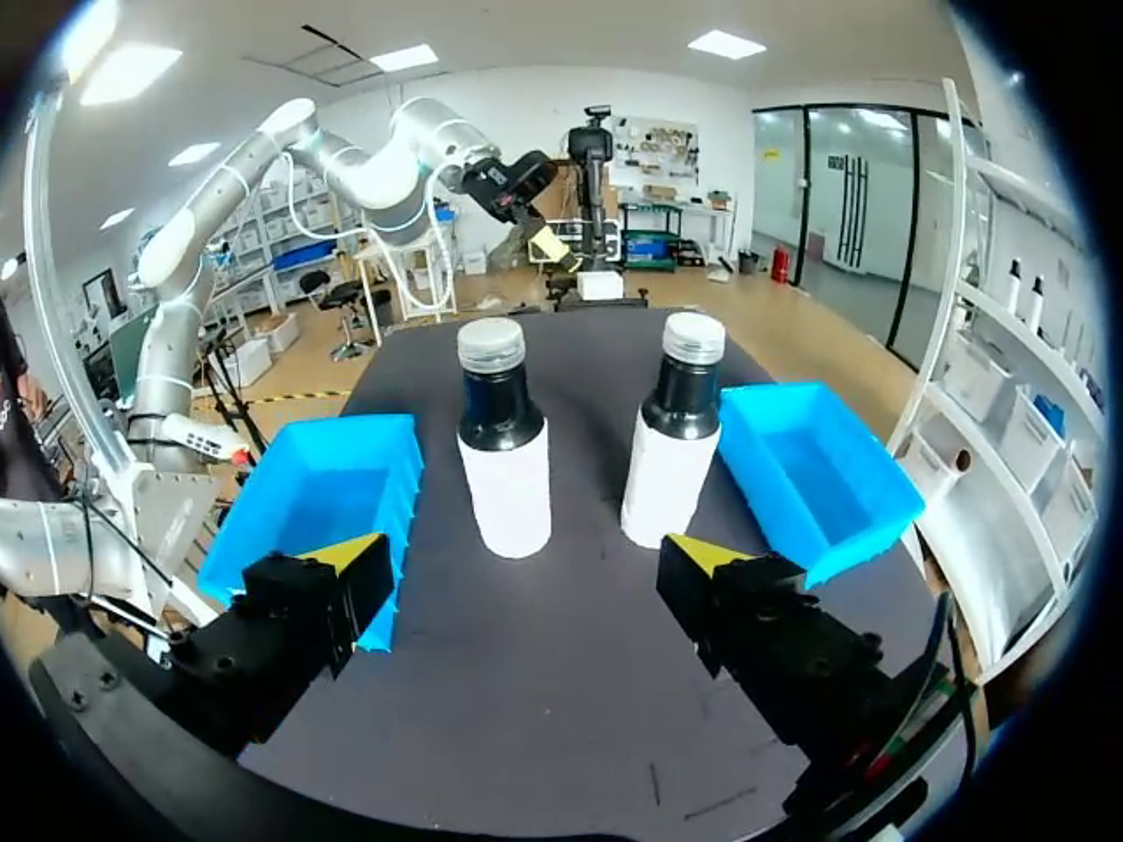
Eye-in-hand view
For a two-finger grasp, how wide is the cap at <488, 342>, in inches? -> around 1.5 inches
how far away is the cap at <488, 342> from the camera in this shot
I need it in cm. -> around 20.6 centimetres
